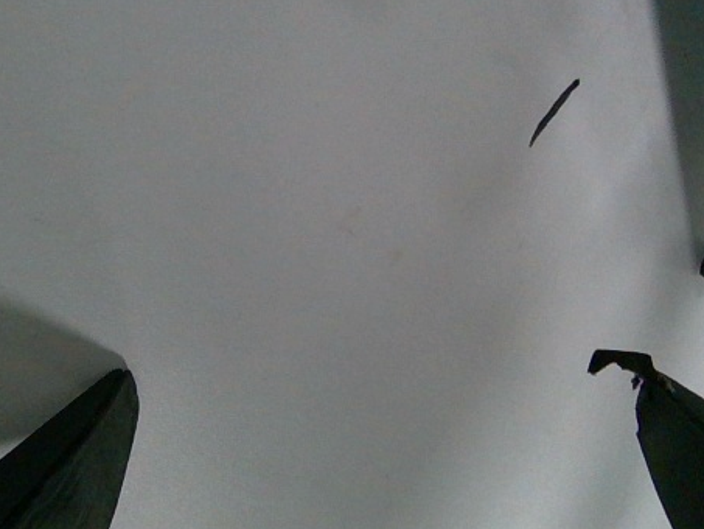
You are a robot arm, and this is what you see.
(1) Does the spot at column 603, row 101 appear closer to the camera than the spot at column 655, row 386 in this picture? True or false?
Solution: False.
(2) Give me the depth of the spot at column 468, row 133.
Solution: I'd say 13.3 cm.
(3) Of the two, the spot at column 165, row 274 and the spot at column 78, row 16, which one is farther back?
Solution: That would be the spot at column 165, row 274.
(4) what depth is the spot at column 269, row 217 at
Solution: The camera is 10.5 cm from the spot at column 269, row 217.
